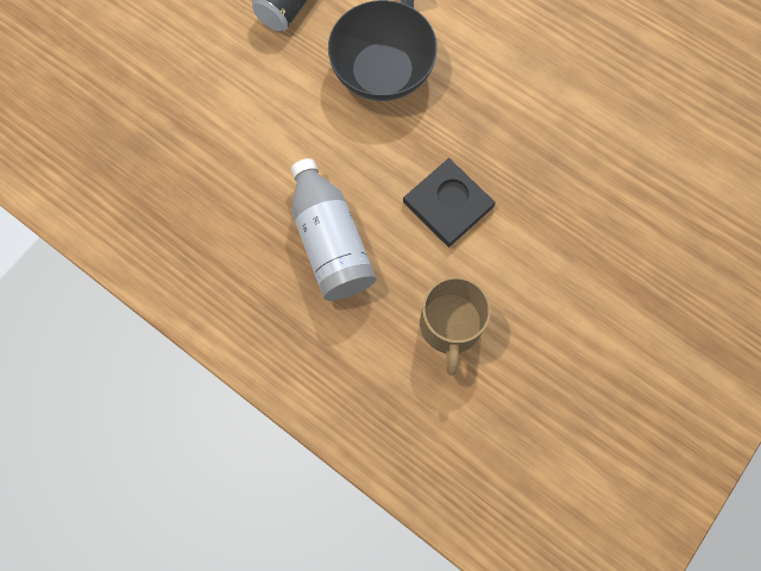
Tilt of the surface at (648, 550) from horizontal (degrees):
0 degrees
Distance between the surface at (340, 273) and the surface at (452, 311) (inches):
5.6 inches
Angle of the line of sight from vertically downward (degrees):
16 degrees
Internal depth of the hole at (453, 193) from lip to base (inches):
0.3 inches
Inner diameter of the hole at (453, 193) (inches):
1.5 inches
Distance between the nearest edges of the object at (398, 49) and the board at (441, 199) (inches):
3.6 inches
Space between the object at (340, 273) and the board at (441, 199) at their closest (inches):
2.7 inches
